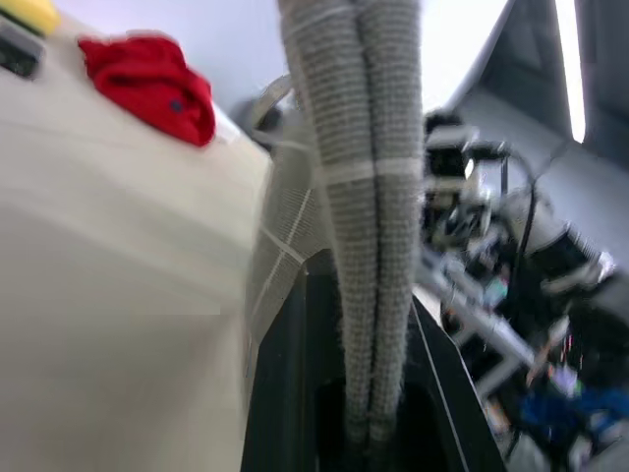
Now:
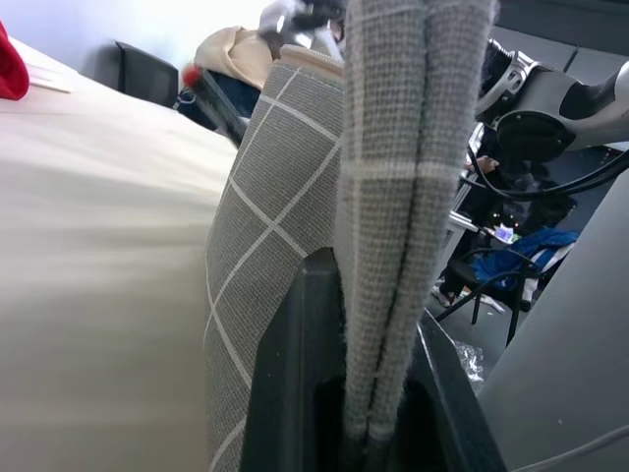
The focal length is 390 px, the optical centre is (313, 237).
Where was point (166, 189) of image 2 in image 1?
hidden
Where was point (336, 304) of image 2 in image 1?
on the gripper
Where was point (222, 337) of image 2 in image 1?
hidden
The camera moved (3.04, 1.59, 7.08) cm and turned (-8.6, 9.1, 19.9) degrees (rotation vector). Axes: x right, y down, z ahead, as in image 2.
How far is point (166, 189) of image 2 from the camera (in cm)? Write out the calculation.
In image 1: hidden, so can't triangulate
Estimated depth ≈ 35.1 cm
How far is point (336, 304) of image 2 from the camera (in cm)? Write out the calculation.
In image 1: it moves with the camera, so can't triangulate
Estimated depth ≈ 6.8 cm
